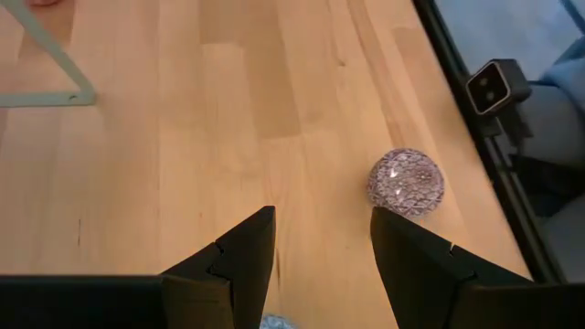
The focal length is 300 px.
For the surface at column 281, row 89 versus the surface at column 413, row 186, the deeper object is the surface at column 281, row 89.
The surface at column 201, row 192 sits 277 mm from the camera.
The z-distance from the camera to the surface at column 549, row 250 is 287 mm.
